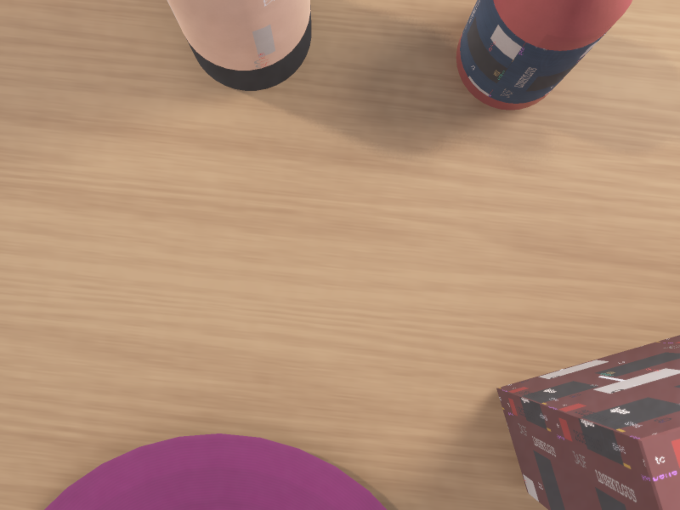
Camera distance of pixel (x=564, y=2)?
(A) 0.209 meters
(B) 0.359 meters
B
please estimate depth for pixel (x=537, y=454)
(A) 0.225 meters
(B) 0.420 meters
B
how far is it pixel (x=620, y=373) to pixel (x=556, y=382)
(A) 0.020 meters
(B) 0.009 meters
(C) 0.042 meters
(D) 0.004 meters
C
Which is the more distant of pixel (x=620, y=373) and pixel (x=391, y=251)?
(A) pixel (x=391, y=251)
(B) pixel (x=620, y=373)
A
What's the camera depth reading for pixel (x=305, y=495)?
(A) 0.463 meters
(B) 0.798 meters
(C) 1.377 meters
(D) 0.268 meters
A
So how far away from us is pixel (x=556, y=382) in this picture?
(A) 0.439 meters
(B) 0.272 meters
A
